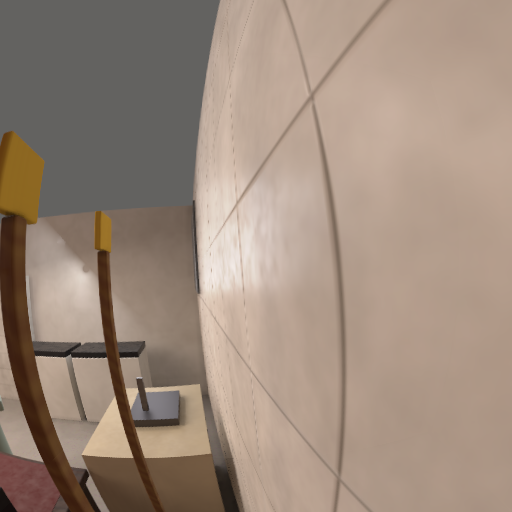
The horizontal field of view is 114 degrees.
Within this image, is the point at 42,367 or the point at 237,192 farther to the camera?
the point at 42,367

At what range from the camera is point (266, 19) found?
23.2cm

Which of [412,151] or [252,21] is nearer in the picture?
[412,151]

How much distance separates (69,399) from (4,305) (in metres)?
3.218

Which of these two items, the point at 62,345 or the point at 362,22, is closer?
the point at 362,22

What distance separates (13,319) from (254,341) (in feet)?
1.127

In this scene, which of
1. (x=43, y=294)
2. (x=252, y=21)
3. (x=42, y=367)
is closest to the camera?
(x=252, y=21)

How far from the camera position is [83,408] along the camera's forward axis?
2.331m

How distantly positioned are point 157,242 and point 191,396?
2.271 meters

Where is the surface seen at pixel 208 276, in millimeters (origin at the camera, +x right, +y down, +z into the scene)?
(-224, 97, 1203)

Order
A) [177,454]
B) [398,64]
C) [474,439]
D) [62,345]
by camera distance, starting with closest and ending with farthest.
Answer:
1. [474,439]
2. [398,64]
3. [177,454]
4. [62,345]

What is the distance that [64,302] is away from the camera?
9.465ft

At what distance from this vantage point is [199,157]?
1.559 metres

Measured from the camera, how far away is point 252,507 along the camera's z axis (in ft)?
1.937

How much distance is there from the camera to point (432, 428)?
0.253 feet

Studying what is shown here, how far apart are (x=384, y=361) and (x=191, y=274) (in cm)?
342.2

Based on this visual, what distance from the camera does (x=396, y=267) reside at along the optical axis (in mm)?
108

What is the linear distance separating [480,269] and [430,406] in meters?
0.063

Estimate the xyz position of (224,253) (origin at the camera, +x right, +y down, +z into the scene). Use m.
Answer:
(-0.078, -0.006, 0.638)

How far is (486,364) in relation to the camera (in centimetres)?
5.9

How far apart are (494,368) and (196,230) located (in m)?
2.373

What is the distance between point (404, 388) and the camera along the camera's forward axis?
0.099m

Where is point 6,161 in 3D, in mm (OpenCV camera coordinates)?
(-289, -110, 185)
